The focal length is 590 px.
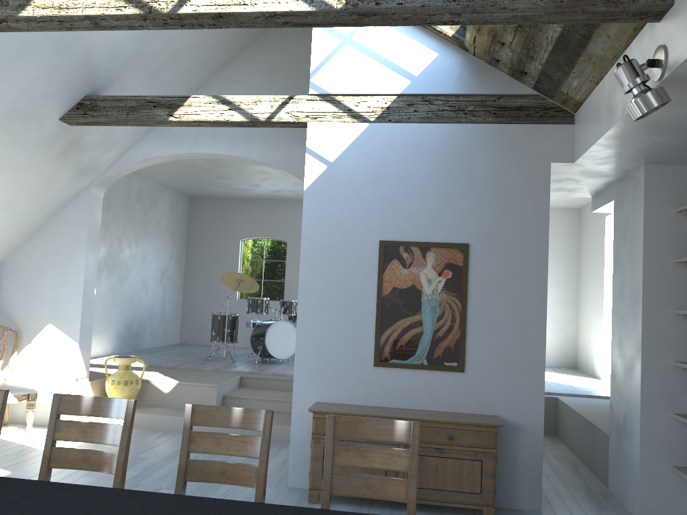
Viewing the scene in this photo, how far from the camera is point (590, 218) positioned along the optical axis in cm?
1022

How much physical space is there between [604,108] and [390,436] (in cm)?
266

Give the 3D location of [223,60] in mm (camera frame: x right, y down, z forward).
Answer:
(-1313, -2166, 6522)

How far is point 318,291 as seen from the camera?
5026 millimetres

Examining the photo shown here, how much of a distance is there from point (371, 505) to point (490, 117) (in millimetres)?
3264

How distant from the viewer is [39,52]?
4.69m

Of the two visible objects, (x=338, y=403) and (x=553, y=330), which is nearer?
(x=338, y=403)

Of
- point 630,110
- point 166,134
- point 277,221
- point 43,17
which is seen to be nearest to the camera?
point 630,110

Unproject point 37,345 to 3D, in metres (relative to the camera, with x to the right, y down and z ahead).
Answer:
(-3.46, 0.99, 6.72)

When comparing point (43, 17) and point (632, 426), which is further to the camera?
point (632, 426)

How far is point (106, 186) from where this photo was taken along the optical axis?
22.8 feet

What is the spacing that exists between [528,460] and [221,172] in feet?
21.0

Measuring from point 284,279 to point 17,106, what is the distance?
7148 mm

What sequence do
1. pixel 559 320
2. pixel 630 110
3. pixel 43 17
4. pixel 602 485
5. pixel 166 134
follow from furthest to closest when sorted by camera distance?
pixel 559 320, pixel 166 134, pixel 602 485, pixel 43 17, pixel 630 110

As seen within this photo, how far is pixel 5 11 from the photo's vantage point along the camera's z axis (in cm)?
340

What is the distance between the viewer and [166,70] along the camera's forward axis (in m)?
5.97

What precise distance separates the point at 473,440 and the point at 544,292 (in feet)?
4.28

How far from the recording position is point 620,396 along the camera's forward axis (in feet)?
16.7

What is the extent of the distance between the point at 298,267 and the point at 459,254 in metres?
7.01

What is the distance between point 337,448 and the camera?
2943mm

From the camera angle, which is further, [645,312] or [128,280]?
[128,280]

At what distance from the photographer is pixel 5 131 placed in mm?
5152

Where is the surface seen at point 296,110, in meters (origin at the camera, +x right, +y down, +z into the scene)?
(-0.41, -1.28, 5.18)
